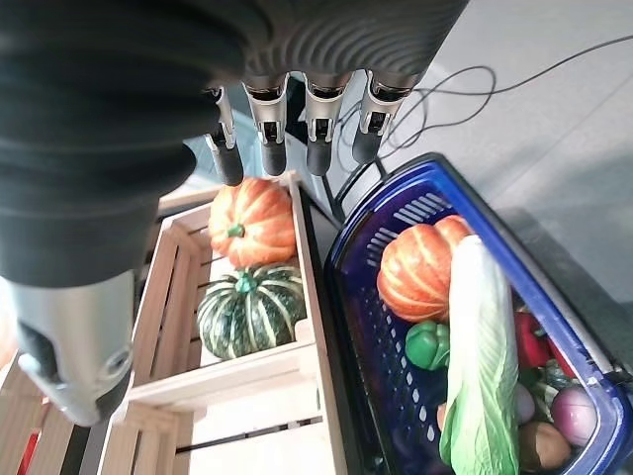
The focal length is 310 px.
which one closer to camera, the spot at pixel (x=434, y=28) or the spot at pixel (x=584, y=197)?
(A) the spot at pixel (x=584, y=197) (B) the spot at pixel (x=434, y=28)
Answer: B
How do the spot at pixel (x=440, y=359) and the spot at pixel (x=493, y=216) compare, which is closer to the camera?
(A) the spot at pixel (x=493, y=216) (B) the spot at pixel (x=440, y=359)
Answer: A
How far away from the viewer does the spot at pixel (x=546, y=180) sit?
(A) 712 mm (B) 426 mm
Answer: A
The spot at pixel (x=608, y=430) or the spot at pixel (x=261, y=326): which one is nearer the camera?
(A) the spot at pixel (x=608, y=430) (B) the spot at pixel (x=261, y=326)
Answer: A
